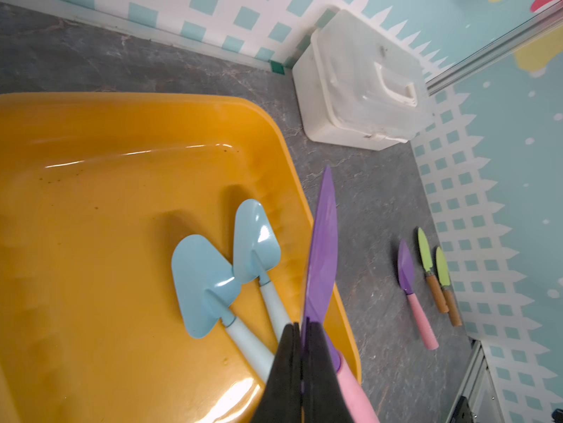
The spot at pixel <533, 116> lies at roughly 20.5 in from the camera.
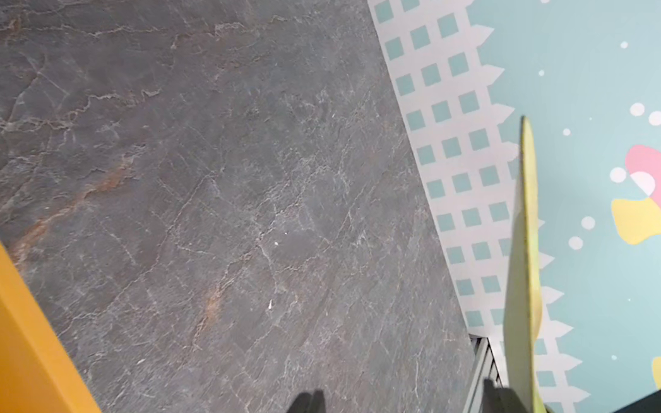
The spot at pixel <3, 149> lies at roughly 9.3 in from the camera.
